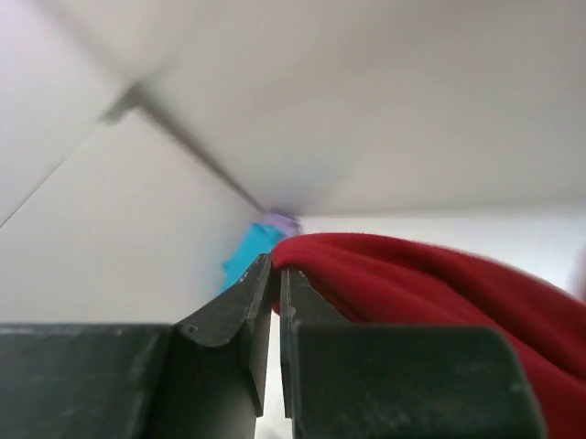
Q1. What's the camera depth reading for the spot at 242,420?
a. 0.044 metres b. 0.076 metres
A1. b

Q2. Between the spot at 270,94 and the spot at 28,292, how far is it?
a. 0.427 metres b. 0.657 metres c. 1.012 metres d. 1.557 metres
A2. b

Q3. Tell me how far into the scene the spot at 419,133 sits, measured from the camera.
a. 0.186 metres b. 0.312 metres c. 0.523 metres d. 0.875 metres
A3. c

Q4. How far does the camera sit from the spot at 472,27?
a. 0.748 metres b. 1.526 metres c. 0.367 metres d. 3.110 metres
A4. c

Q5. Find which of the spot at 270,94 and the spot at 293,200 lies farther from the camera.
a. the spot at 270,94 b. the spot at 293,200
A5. b

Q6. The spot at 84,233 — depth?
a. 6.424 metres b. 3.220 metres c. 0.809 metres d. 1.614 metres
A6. c

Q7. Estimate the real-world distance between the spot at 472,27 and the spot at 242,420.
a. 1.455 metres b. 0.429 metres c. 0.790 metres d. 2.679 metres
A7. b

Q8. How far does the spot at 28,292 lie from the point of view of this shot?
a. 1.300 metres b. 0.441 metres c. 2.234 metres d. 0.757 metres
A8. d

